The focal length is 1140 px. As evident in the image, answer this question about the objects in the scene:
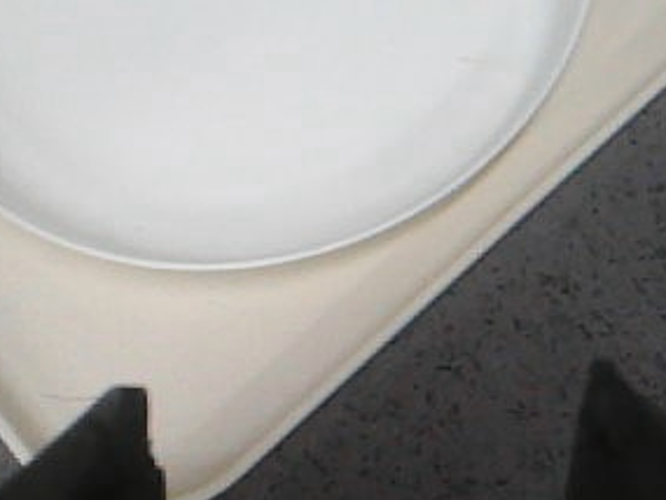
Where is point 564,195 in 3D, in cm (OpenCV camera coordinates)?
(5.7, -1.4, 28.1)

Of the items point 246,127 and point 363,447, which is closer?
point 363,447

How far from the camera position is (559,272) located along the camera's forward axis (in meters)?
0.275

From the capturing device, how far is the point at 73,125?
0.301 meters

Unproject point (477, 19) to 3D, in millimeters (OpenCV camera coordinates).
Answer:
(38, -60, 297)

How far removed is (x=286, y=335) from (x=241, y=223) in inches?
1.20

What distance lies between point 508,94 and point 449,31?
27 mm

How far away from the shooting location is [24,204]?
0.937 feet

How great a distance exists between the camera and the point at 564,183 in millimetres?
282

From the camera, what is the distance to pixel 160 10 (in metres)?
0.310

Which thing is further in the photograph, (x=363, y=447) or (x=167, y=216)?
(x=167, y=216)

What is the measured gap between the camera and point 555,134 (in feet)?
0.933

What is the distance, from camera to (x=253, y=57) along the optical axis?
0.301m

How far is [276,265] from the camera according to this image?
0.885 ft

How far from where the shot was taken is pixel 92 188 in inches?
11.54

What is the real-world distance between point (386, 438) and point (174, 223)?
75 millimetres

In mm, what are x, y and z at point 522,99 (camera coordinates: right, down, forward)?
(46, -37, 278)

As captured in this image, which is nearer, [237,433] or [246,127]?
[237,433]

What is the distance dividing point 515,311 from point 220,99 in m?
0.094

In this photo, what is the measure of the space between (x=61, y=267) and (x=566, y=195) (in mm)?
127

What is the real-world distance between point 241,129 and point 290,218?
0.095 feet
